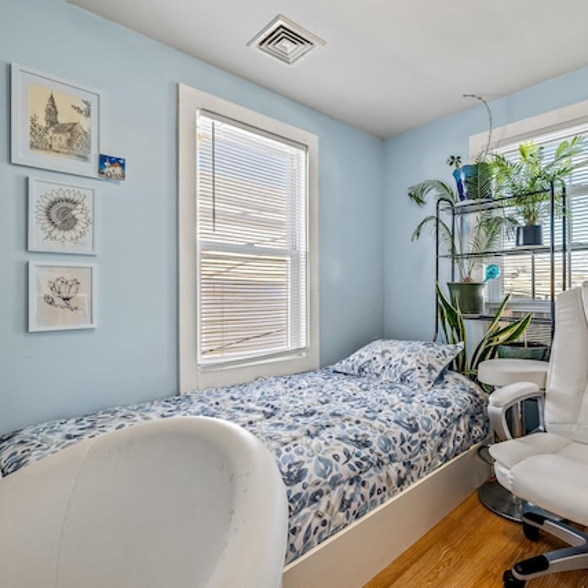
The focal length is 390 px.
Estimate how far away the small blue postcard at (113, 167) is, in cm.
194.8
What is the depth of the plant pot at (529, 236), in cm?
237.7
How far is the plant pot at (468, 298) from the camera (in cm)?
252.0
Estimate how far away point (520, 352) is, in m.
2.326
